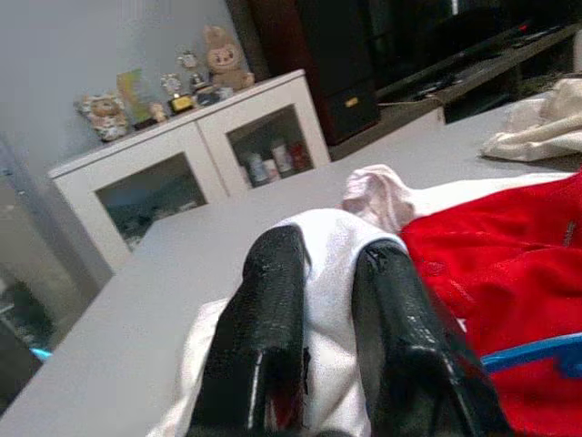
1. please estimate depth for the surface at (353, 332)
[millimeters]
82 mm
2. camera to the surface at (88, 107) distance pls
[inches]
46.8 in
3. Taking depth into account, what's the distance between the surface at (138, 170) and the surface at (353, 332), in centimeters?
98.9 cm
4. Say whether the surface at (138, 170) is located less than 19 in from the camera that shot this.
no
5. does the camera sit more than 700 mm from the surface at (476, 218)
no
